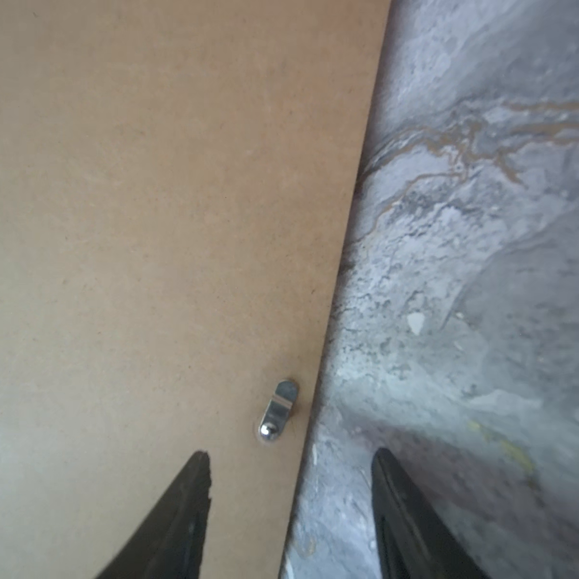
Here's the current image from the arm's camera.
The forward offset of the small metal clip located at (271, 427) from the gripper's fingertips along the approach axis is seventeen millimetres.
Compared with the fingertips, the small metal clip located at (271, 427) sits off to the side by five millimetres left.
